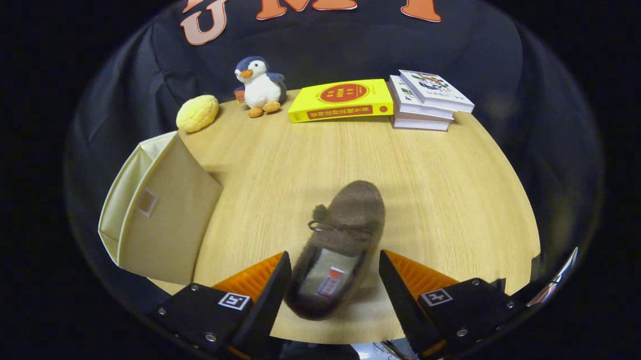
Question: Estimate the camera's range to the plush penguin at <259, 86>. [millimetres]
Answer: 459 mm

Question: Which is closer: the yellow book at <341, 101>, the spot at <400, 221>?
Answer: the spot at <400, 221>

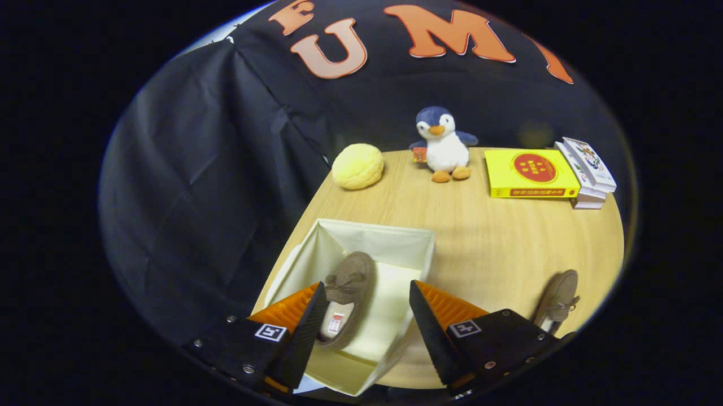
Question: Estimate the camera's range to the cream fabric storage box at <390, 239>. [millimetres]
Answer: 258 mm

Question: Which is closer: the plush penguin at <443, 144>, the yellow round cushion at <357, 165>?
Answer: the plush penguin

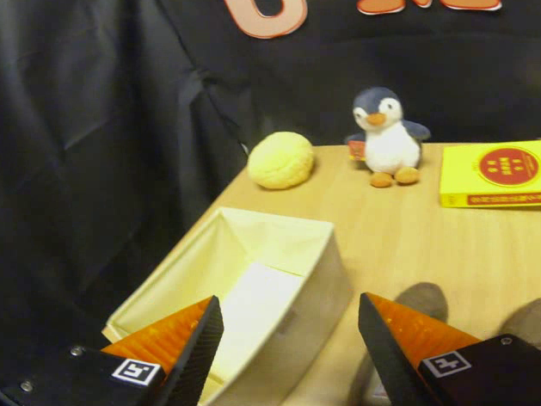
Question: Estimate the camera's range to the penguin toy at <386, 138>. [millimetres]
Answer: 523 mm

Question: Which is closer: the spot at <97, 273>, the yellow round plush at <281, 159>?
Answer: the yellow round plush at <281, 159>

